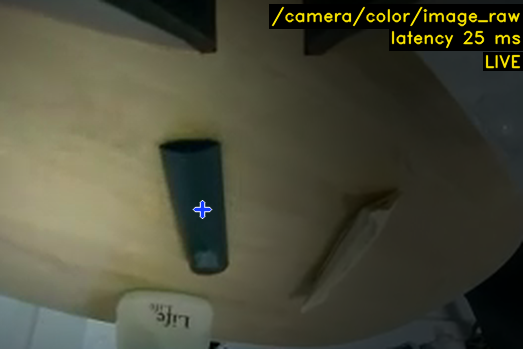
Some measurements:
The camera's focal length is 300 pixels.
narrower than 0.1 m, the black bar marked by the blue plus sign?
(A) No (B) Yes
B
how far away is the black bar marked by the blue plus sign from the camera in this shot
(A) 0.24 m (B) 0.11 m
A
